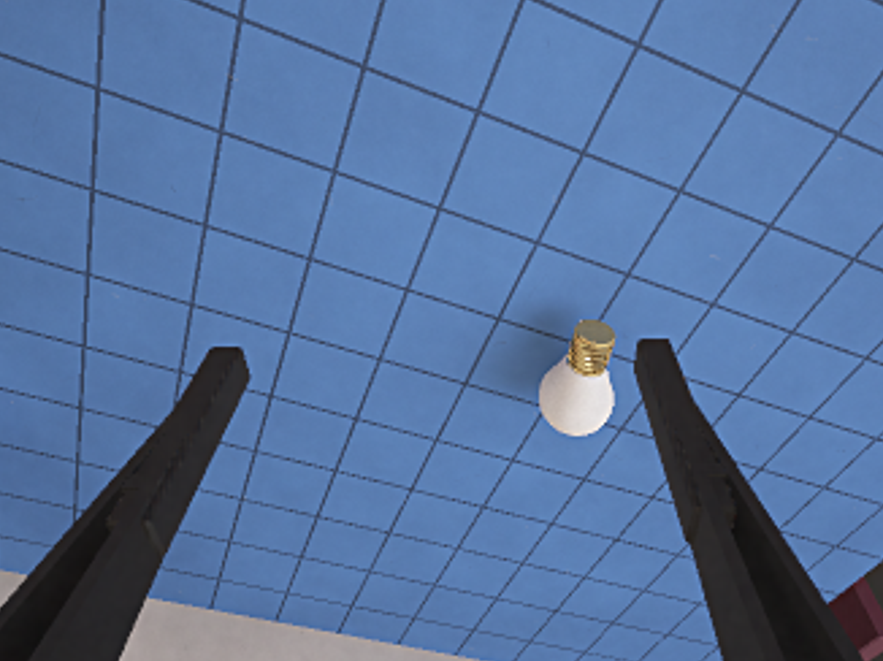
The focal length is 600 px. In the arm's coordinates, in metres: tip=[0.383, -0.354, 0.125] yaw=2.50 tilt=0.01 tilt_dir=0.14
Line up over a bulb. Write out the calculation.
Bulb: at (580, 383)
Going straight down, the gripper lands at: (466, 132)
Offset right in the picture ≈ 0.043 m
Offset up in the picture ≈ -0.096 m
Picture right, in the arm's axes = (cos(yaw), sin(yaw)) = (cos(2.50), sin(2.50)) = (-0.801, 0.598)
Picture up, in the arm's axes = (-sin(yaw), cos(yaw)) = (-0.598, -0.801)
Move = offset right · picture right + offset up · picture up = 0.043 · (-0.801, 0.598) + (-0.096) · (-0.598, -0.801) = (0.023, 0.103) m
Target = tip + move = (0.383, -0.354) + (0.023, 0.103) = (0.406, -0.251) m
Distance to move = √(0.023² + 0.103²) = 0.106 m
Lined up already (within 0.02 m)? 0.106 ≥ 0.02, so no
